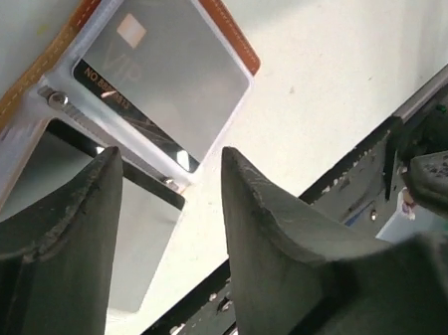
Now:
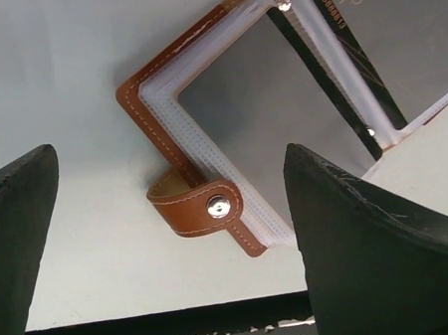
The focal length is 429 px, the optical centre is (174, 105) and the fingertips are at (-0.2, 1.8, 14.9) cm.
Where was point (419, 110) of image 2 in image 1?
[206, 149]
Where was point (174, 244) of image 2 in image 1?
out of view
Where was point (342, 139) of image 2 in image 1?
[152, 206]
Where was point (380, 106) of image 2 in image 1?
[175, 160]
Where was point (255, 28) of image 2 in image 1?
[38, 148]
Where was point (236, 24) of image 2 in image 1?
[14, 148]
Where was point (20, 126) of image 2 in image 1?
out of view
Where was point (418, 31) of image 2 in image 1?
[193, 83]
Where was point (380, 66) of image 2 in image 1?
[168, 126]
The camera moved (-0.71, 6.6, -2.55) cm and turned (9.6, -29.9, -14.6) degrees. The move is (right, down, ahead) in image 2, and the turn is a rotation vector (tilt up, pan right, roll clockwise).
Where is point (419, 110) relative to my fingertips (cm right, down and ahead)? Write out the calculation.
Same point in image 1: (206, 149)
Lens distortion: small
With the camera's turn undone = (206, 149) rotated by (-9.6, 29.9, 14.6) degrees = (442, 283)
Shift in y = 283 - 110 = 173 px
Pixels from centre = 283 - 105 = 178 px
Depth = (focal length * move down - pixels from centre * move ahead) / shift = (429 * 6.6 - 178 * (-2.55)) / 173 = (2831.4 - (-453.9)) / 173 = 3285.3 / 173 = 19.0 cm
Right of the camera ≈ 11.0 cm
Down from the camera ≈ 0.3 cm
From the fingertips = (right, down, depth) - fingertips = (11.0, 0.3, 19.0) - (-0.2, 1.8, 14.9) = (11.2, -1.5, 4.1) cm
Is that point where the fingertips would close? no
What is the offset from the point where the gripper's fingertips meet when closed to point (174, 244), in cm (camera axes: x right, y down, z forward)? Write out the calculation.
Same point in image 1: out of view, so can't triangulate
Depth ≈ 19.6 cm
Right of the camera = (x - centre x) * depth / focal length = (174 - 174) * 19.6 / 429 = 0.0 cm
Down from the camera = (y - centre y) * depth / focal length = (244 - 105) * 19.6 / 429 = 6.4 cm
From the fingertips = (right, down, depth) - fingertips = (0.0, 6.4, 19.6) - (-0.2, 1.8, 14.9) = (0.2, 4.6, 4.7) cm
Is that point where the fingertips would close? no
